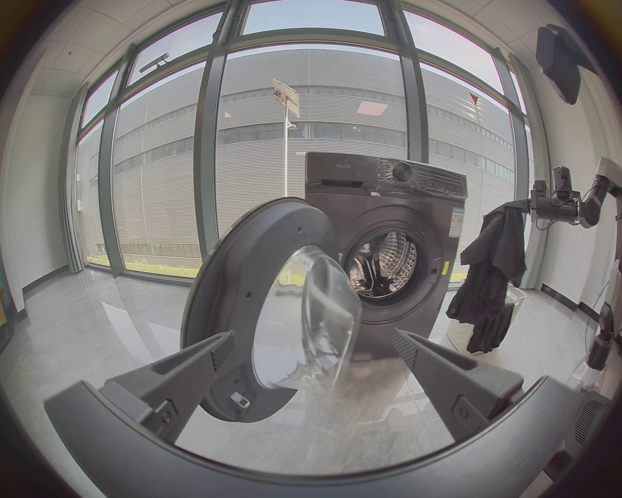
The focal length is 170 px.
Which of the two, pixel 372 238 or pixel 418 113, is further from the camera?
pixel 418 113

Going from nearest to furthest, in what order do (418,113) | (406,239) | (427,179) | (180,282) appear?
(427,179)
(406,239)
(418,113)
(180,282)

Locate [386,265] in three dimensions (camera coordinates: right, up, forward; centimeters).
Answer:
(28.2, -6.3, 59.6)

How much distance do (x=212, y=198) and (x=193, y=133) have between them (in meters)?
0.505

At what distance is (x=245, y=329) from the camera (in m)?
0.179

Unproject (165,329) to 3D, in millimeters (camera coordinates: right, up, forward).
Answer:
(-933, -517, 791)

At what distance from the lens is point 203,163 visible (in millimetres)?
935

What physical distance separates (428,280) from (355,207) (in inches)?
15.94

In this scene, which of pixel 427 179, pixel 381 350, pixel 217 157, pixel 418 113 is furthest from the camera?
pixel 217 157

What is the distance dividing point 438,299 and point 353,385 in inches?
19.60

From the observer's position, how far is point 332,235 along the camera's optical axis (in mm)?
406

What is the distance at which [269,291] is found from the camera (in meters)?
0.214

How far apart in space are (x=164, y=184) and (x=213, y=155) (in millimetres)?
501

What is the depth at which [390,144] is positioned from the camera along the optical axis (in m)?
0.998

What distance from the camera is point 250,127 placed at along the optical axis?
99.1cm

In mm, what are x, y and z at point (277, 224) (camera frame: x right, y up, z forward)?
(-44, 31, 211)

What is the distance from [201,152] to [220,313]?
120.4 cm

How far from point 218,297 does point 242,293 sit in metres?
0.025

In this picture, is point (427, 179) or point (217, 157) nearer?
point (427, 179)

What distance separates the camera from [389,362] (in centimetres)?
65.5

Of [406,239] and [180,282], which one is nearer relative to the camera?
[406,239]

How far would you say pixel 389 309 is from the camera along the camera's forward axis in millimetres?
590

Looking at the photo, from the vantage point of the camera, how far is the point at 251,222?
191 millimetres
